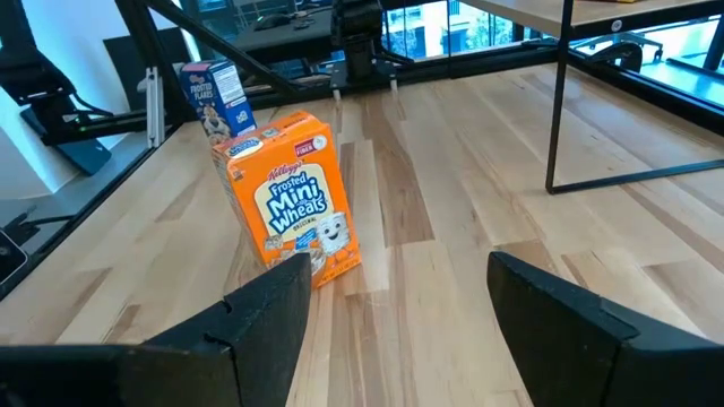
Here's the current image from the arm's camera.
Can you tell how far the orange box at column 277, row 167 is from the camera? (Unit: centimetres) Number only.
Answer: 23.7
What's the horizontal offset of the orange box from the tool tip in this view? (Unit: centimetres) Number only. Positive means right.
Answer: -7.0
